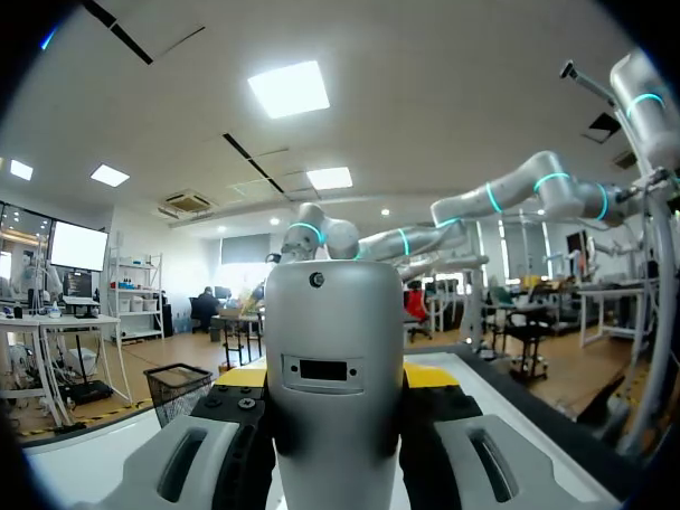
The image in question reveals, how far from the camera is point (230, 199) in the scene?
387.7 cm

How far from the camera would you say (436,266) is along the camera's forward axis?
63.33 inches

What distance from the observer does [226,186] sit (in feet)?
10.938

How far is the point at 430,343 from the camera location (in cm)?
330.6

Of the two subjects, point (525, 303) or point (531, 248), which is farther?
point (531, 248)

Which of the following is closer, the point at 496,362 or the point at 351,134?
the point at 496,362

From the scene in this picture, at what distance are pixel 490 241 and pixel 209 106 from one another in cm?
543.1

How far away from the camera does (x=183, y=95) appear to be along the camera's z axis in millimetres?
1415

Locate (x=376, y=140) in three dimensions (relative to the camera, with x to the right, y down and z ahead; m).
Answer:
(0.423, -1.347, 2.526)

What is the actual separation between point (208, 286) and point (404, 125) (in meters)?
5.394

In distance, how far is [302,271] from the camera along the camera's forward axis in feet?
0.257

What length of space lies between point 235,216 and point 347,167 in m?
2.509

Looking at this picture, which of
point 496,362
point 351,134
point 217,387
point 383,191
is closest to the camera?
point 217,387

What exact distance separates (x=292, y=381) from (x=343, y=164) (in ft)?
10.721

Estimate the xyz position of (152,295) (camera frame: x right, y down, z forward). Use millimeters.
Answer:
(-3843, 798, 3687)

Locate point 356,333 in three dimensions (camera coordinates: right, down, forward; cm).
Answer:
(0.5, 2.5, 7.3)

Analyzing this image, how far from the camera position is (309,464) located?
64 millimetres

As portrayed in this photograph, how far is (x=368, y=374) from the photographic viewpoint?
0.233 feet

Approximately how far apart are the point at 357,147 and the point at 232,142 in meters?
1.485

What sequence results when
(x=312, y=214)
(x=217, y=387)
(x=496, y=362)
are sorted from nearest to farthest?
1. (x=217, y=387)
2. (x=312, y=214)
3. (x=496, y=362)

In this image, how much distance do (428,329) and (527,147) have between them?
367.0 cm

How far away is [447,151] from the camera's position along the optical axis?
8.681 ft

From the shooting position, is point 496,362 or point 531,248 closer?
point 496,362
